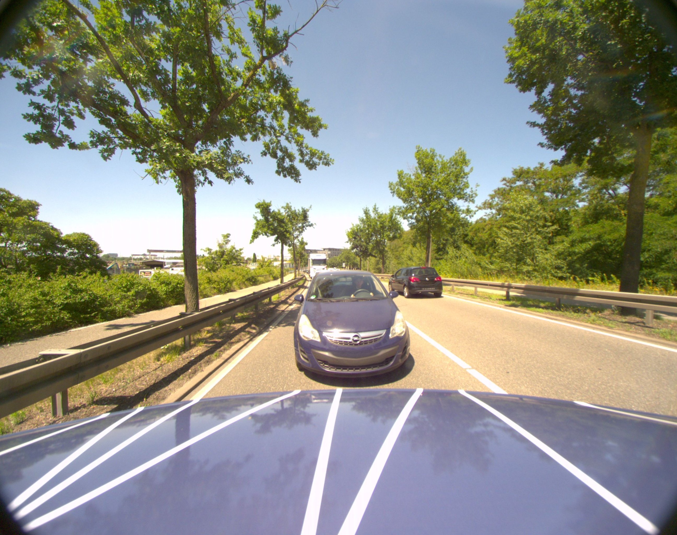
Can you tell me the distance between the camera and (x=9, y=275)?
29.4 ft

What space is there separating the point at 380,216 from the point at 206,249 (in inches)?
729

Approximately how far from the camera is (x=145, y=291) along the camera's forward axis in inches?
316

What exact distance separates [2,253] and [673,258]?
27108mm

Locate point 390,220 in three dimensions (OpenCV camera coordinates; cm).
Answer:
(572, -566, 2693)

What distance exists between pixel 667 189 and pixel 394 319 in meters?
20.2

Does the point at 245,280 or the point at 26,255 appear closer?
the point at 26,255

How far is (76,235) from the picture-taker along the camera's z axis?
11.9 m

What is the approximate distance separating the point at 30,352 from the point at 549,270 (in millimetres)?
25328

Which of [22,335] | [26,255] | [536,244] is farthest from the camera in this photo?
[536,244]

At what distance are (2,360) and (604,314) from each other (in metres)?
13.1

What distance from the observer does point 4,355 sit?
14.0 feet

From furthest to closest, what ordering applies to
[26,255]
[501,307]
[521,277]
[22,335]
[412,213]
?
[521,277], [412,213], [26,255], [501,307], [22,335]

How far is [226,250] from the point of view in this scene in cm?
2193

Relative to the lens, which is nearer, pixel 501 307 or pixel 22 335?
pixel 22 335

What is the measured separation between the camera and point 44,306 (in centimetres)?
544

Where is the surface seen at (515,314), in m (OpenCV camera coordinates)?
(5.48, 1.39, 7.41)

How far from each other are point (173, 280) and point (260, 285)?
12007 mm

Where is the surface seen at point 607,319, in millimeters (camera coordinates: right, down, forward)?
(6767, 1248, 6017)

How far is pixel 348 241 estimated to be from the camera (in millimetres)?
41836

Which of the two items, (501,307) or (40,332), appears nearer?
(40,332)

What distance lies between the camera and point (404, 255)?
4942 centimetres

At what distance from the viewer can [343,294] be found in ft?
19.6
